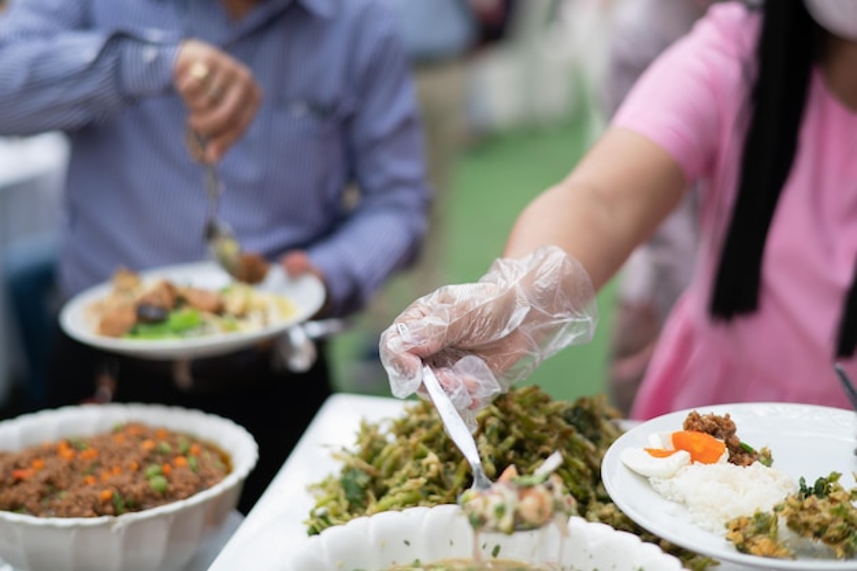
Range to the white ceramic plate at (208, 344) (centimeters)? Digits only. 142
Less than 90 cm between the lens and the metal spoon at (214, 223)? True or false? false
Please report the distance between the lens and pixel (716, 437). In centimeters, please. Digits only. 114
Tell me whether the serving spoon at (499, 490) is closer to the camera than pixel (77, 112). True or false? true
